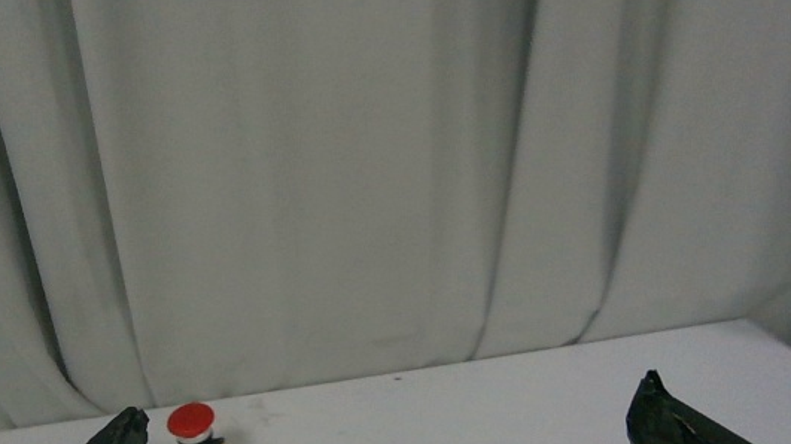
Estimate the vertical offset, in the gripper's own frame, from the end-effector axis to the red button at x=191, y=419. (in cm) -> Down: 26.5 centimetres.
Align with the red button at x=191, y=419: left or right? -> Left.
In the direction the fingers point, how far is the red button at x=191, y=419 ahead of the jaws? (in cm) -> 27.6 centimetres.
